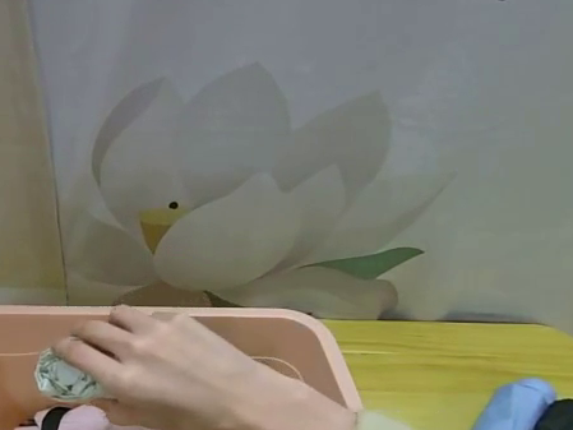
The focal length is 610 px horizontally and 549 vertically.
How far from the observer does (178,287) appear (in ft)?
2.33

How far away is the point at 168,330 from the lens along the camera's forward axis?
335 millimetres

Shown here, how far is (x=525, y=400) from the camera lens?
64.7 cm

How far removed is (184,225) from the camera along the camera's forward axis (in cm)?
65.8

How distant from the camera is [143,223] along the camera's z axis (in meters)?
0.65

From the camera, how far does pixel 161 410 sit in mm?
319

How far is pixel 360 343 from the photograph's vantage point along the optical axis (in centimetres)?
76.1

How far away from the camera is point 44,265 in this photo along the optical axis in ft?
2.15

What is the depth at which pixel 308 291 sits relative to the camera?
760 millimetres
